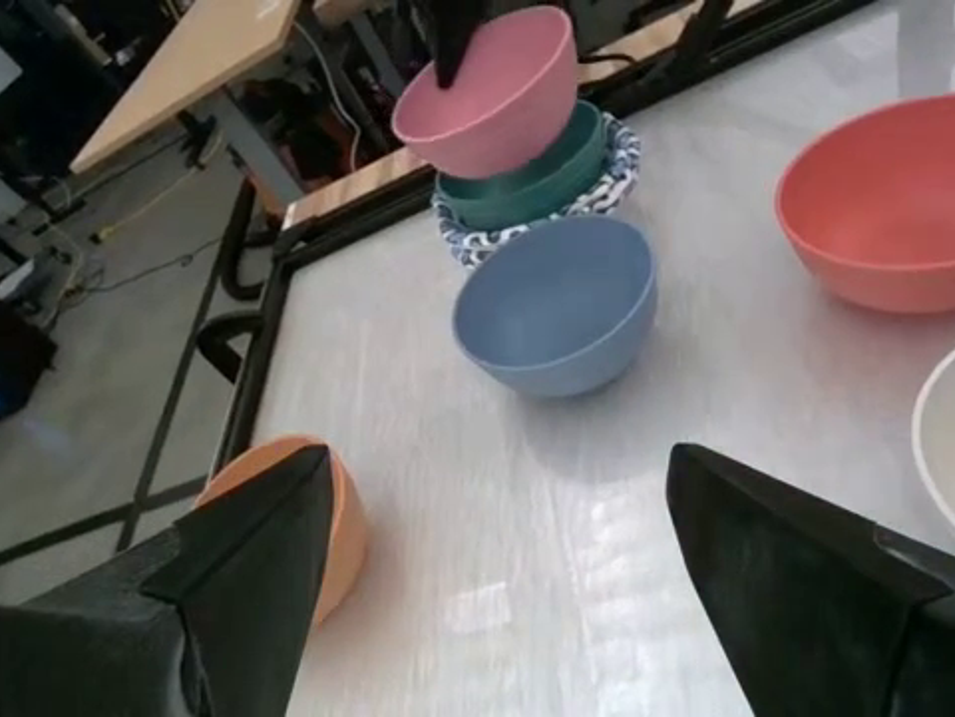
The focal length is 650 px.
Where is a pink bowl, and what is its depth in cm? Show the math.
Pixel: (476, 128)
Opposite edges: (419, 156), (574, 45)
Apparent size = sqrt((574 - 419)^2 + (156 - 45)^2) = 191 px
Physical size ≈ 13.7 cm
Distance from the camera = focal length * physical size / apparent size = 650 * 13.7 / 191 = 46.6 cm
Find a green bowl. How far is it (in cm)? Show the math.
Pixel: (498, 202)
Opposite edges: (455, 214), (606, 136)
Apparent size = sqrt((606 - 455)^2 + (214 - 136)^2) = 170 px
Physical size ≈ 13.5 cm
Distance from the camera = focal length * physical size / apparent size = 650 * 13.5 / 170 = 51.6 cm
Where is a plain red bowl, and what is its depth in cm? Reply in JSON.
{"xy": [922, 200], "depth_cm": 41.4}
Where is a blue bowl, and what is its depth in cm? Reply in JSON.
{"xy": [556, 305], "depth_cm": 50.5}
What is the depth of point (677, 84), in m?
0.681
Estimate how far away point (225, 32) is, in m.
1.998
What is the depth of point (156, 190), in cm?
392.9
